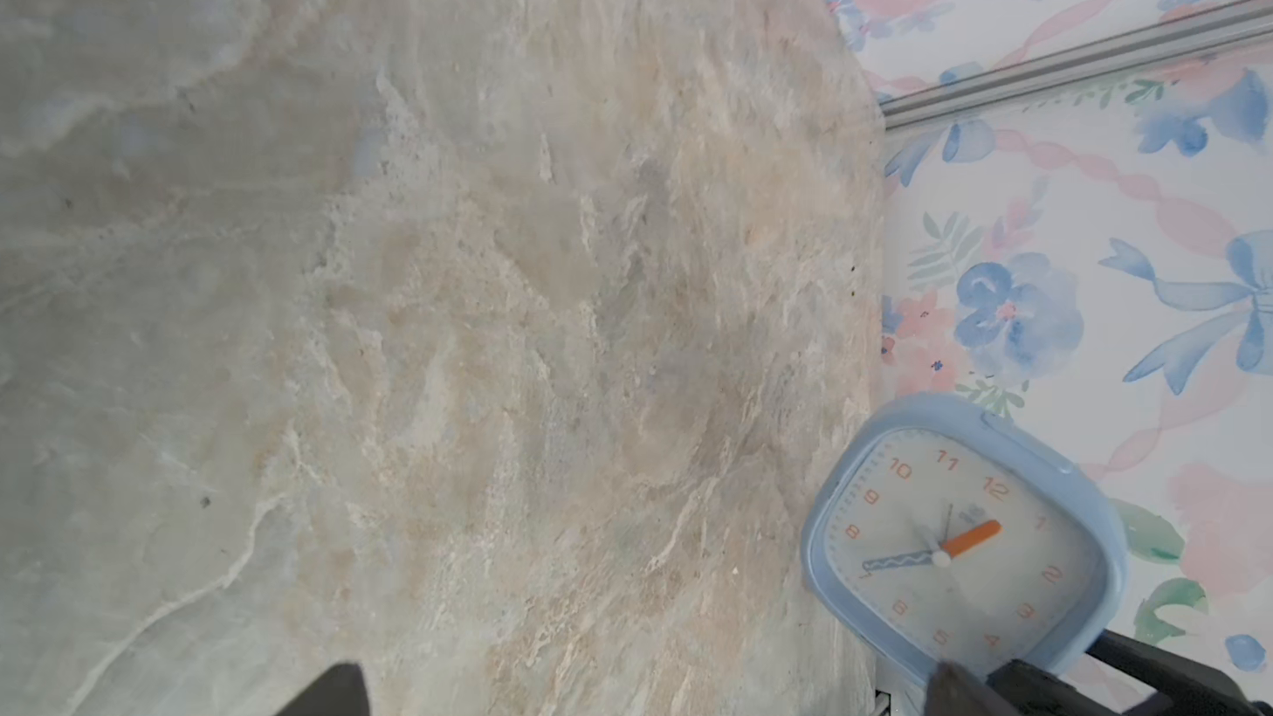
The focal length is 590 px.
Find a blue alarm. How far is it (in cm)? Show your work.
Location: (960, 542)
Edges: (890, 660), (1041, 443)
Apparent size = sqrt((1041 - 890)^2 + (660 - 443)^2) = 264 px
Actual size ≈ 9.3 cm
Distance from the camera = focal length * actual size / apparent size = 590 * 9.3 / 264 = 20.8 cm
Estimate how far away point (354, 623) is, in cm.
20.1
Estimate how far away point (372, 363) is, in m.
0.209
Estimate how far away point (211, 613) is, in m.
0.168
